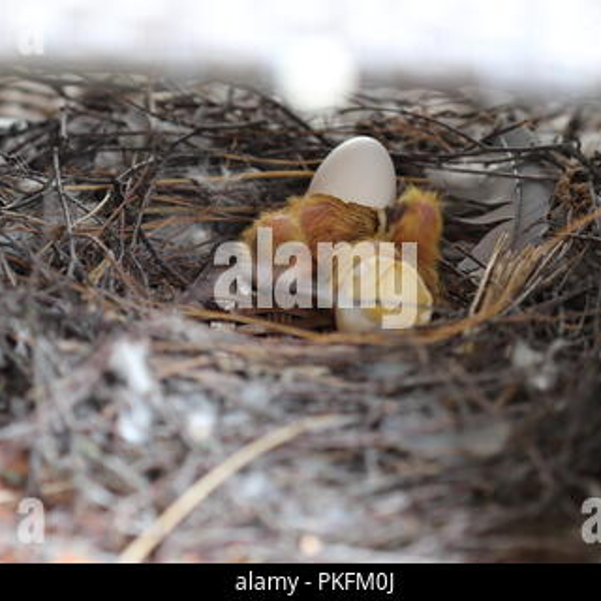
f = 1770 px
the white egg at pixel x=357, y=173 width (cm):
2.9
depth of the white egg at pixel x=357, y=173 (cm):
63.5
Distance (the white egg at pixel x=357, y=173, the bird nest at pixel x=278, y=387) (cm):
12.6
